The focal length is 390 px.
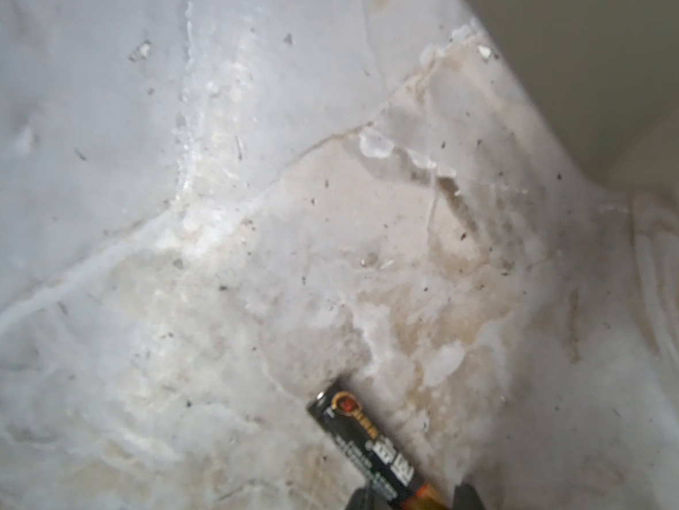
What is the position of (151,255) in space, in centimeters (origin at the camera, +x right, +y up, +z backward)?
(-4.2, -0.1, -10.1)

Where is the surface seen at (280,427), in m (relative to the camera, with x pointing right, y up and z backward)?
(-0.014, -0.040, -0.097)

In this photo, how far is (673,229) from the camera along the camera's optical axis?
0.299 ft

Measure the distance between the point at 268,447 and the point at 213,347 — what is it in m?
0.026

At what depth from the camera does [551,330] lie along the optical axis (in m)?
0.093

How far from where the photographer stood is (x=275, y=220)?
0.325ft

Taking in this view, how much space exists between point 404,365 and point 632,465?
6.9 centimetres

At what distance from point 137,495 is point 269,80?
0.097 meters

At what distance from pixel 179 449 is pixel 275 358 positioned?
0.030 metres

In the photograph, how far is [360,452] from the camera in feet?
0.301

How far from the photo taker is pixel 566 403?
3.60 inches

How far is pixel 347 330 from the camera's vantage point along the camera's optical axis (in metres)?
0.097

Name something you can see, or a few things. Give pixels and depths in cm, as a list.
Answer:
- marble table (110,243): 10.2 cm
- battery (370,449): 9.2 cm

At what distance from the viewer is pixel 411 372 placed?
9.5 cm

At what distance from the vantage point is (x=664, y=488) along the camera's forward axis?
8.8 centimetres
